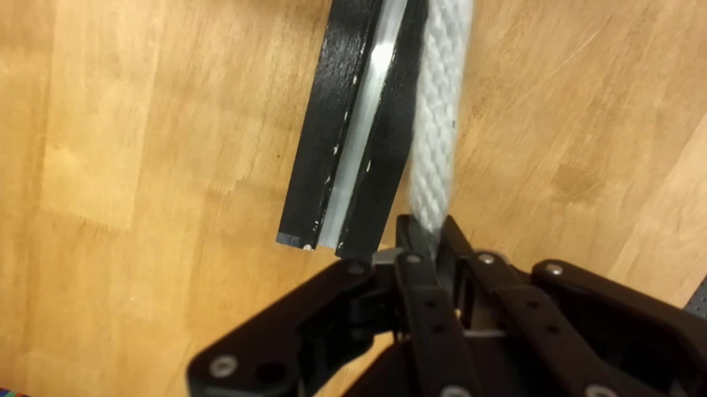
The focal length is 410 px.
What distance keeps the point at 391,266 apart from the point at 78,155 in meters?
0.308

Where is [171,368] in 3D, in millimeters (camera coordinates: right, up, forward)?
(-175, -160, 385)

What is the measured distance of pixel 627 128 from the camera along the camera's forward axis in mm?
292

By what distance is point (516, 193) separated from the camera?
312mm

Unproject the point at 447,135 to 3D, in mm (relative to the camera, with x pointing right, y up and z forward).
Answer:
(35, 25, 153)

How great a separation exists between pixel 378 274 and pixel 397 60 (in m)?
0.151

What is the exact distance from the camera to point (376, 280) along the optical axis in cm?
12.4

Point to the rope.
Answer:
(439, 105)

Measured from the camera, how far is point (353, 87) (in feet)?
0.787

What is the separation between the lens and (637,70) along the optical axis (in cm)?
28.0

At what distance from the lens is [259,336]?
0.092 meters

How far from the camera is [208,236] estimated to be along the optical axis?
34.0cm

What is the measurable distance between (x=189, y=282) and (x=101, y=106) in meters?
0.159

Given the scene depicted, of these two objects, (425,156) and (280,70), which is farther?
(280,70)

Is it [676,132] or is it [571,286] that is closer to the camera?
[571,286]

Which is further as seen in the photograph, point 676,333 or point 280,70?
point 280,70

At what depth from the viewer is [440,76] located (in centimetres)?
14.7

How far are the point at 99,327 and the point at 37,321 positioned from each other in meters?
0.059

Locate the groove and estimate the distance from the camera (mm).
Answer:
(357, 141), 252 mm
